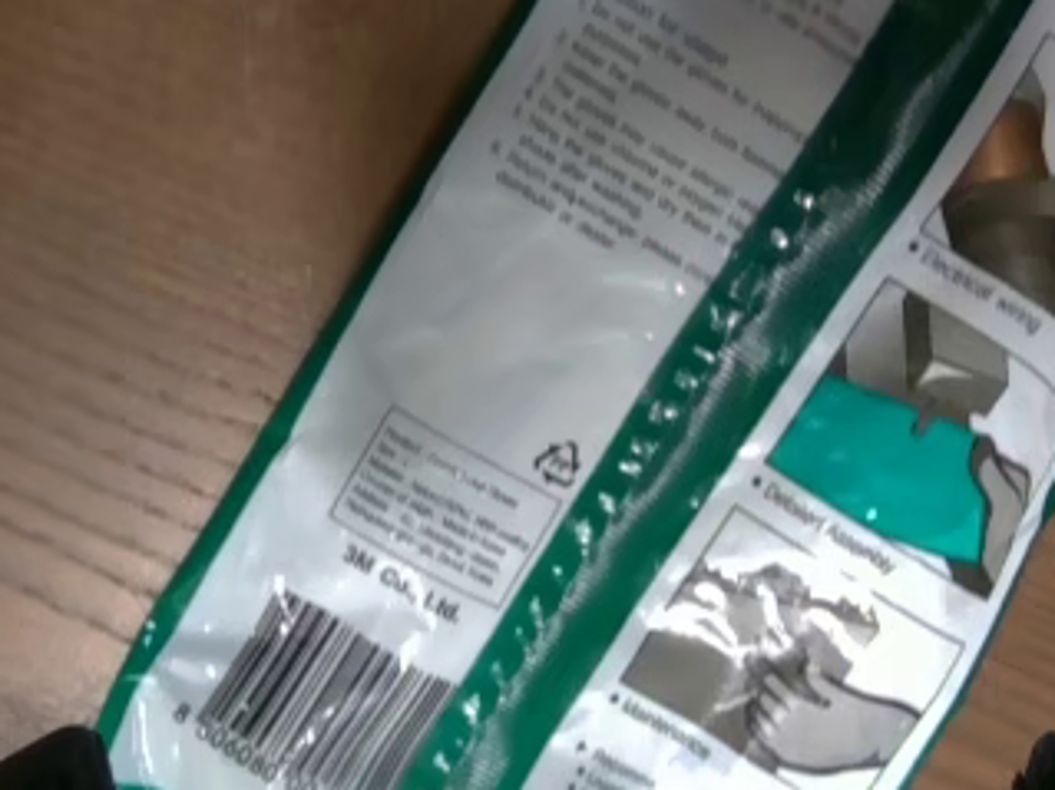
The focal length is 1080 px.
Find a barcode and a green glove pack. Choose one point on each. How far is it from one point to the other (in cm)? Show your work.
Barcode: at (319, 712), depth ≈ 19.1 cm
Green glove pack: at (927, 67), depth ≈ 17.8 cm
Difference across the image ≈ 15.2 cm
Depth difference = 19.1 - 17.8 = 1.3 cm
Straight-line distance = sqrt(difference across the image^2 + depth difference^2) = sqrt(15.2^2 + 1.3^2) = 15.3 cm
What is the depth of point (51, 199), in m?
0.186
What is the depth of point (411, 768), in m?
0.193
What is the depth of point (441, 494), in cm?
18.7
